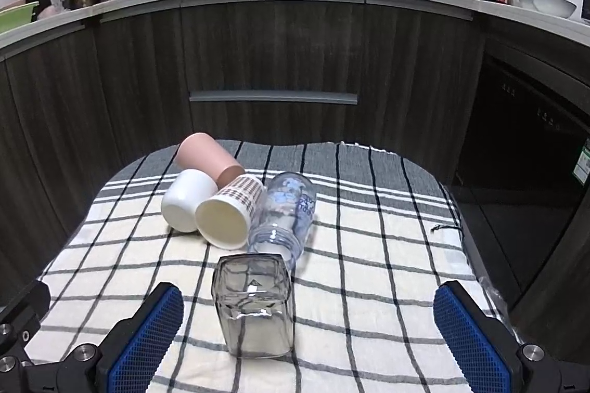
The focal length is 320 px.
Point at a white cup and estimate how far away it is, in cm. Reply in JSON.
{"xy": [186, 199], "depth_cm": 38.1}
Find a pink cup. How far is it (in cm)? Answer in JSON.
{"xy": [206, 158], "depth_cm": 45.7}
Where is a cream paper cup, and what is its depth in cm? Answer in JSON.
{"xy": [228, 218], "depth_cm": 37.0}
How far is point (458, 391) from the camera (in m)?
0.22
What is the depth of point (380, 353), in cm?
27.7
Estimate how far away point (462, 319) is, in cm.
8.5
